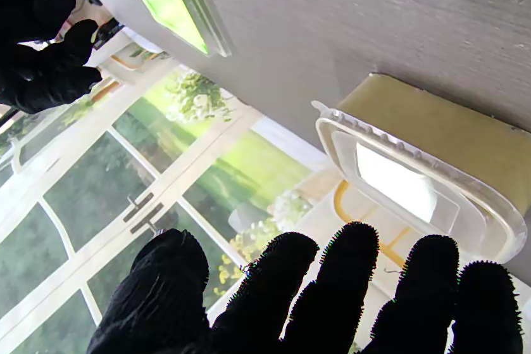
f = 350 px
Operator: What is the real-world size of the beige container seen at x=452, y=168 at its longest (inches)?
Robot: 6.0 in.
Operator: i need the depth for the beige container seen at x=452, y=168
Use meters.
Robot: 0.211 m.
